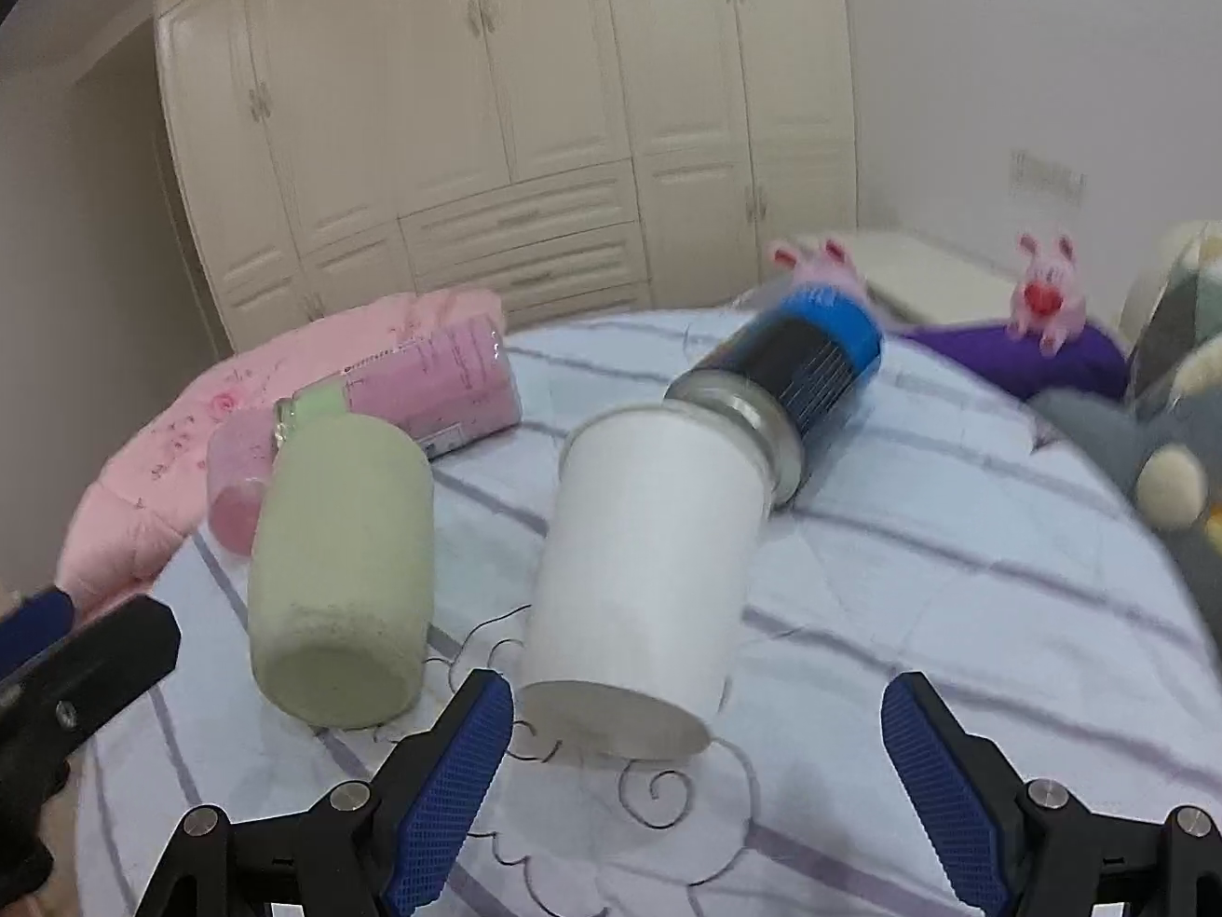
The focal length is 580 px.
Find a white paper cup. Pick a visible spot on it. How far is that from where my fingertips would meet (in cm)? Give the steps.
Where the fingertips would meet: pixel (697, 691), depth ≈ 12.9 cm
White paper cup: pixel (665, 491), depth ≈ 15.8 cm
Ahead = object depth − fingertip depth = 15.8 − 12.9 = 2.9 cm
Right of the fingertips ≈ -0.9 cm
Down from the fingertips ≈ -4.8 cm
Distance = √(ahead² + right² + down²) = √(2.9² + (-0.9)² + (-4.8)²) = 5.7 cm
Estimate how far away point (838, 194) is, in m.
1.761
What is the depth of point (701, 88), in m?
1.445
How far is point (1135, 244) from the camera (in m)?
0.752
